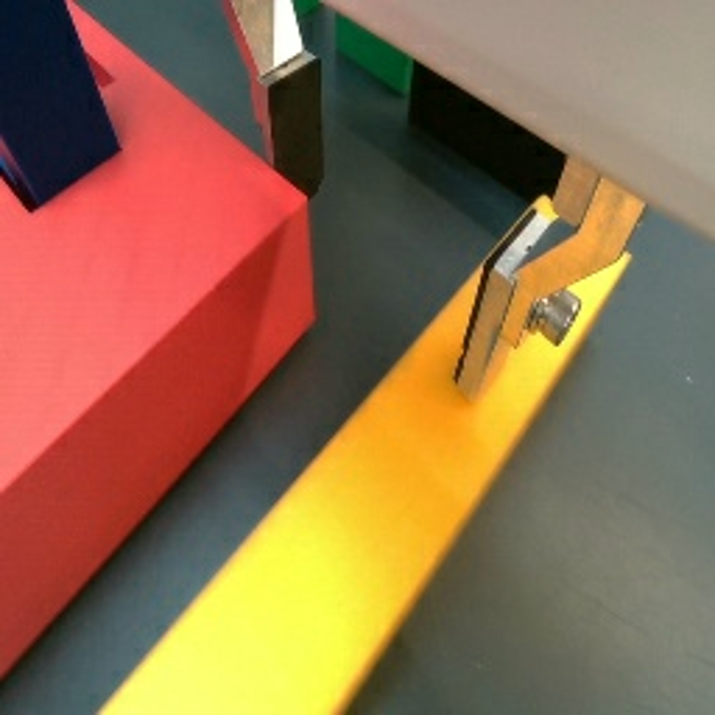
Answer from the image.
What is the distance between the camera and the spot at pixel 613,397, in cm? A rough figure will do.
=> Around 17 centimeters.
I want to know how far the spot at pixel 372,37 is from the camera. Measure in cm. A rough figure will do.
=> Approximately 26 centimeters.
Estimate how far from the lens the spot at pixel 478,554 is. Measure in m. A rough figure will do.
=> The spot at pixel 478,554 sits about 0.15 meters away.
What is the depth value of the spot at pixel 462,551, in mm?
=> 148 millimeters or so.
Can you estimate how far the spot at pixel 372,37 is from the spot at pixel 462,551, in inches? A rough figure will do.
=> Best guess: 9 inches.
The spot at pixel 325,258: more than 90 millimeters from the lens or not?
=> yep
